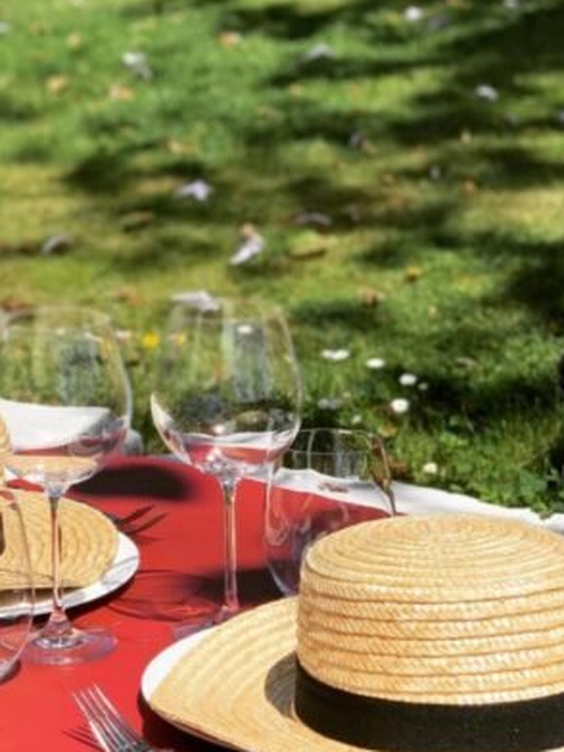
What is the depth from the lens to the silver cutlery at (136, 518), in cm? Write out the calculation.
Opposite edges: (111, 521), (167, 512)
True size across the line of sight ~ 6.9 cm
Size in the image = sqrt((167 - 111)**2 + (521 - 512)**2) = 57 px
Focal length ~ 2060 px
Distance from the camera = focal length * true size / size in the image = 2060 * 6.9 / 57 = 249.4 cm
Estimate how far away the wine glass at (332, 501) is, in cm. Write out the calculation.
Opposite edges: (296, 435), (296, 590)
True size across the line of sight ~ 16.5 cm
Size in the image = 590 - 435 = 155 px
Distance from the camera = focal length * true size / size in the image = 2060 * 16.5 / 155 = 219.3 cm
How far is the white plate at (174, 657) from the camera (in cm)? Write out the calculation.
Opposite edges: (211, 627), (144, 702)
True size across the line of sight ~ 9.7 cm
Size in the image = sqrt((211 - 144)**2 + (702 - 627)**2) = 101 px
Distance from the camera = focal length * true size / size in the image = 2060 * 9.7 / 101 = 197.8 cm
